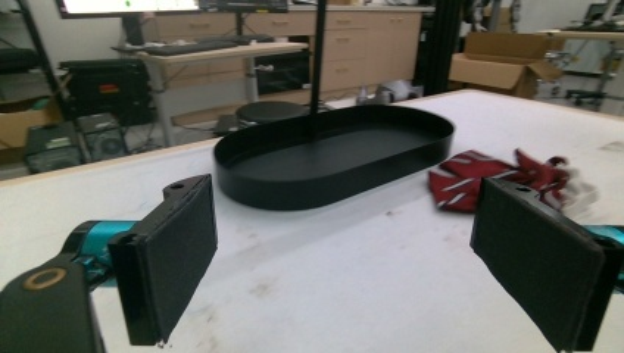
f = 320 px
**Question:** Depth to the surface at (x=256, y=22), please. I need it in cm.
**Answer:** About 244.8 cm

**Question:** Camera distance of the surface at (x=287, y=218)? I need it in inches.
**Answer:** About 10.6 in

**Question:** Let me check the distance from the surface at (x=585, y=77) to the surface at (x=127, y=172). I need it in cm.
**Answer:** About 512.7 cm

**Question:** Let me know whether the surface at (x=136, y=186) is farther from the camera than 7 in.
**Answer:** Yes

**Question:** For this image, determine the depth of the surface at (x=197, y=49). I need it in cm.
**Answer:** About 141.7 cm

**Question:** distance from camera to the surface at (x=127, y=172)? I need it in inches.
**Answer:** About 13.7 in

